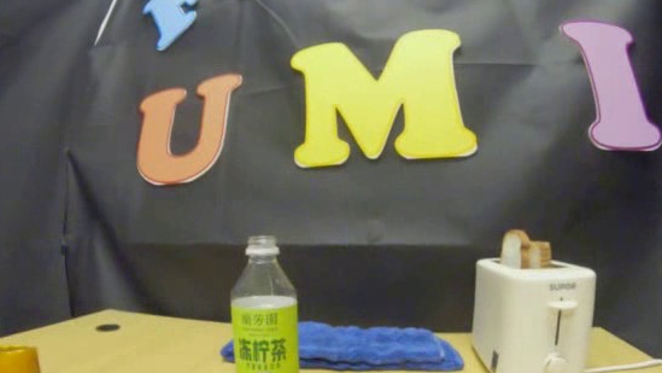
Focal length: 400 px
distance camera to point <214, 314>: 0.786 m
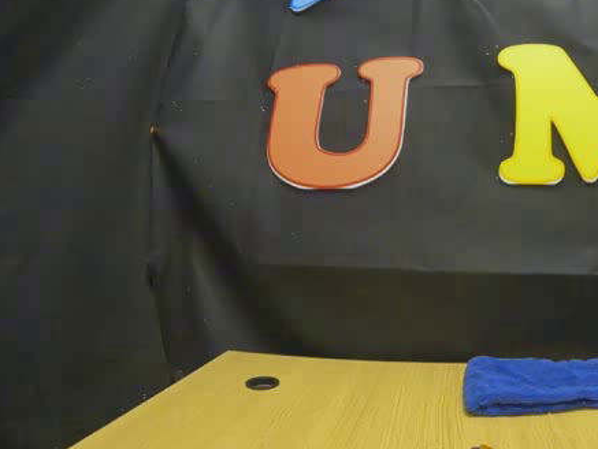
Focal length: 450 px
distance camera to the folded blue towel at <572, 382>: 0.471 m
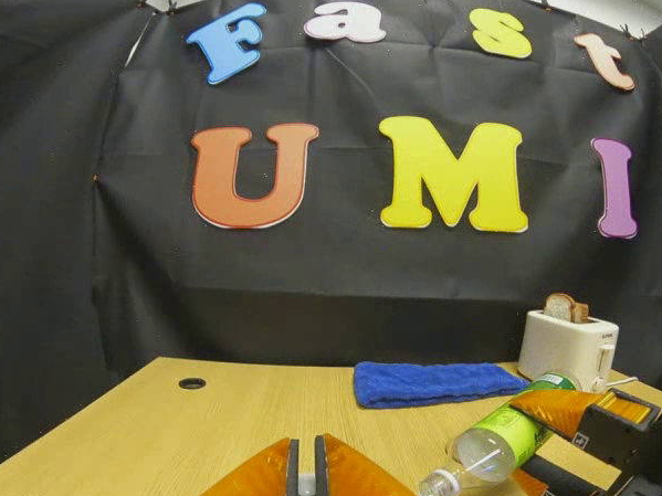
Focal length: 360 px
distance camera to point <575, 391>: 0.200 m
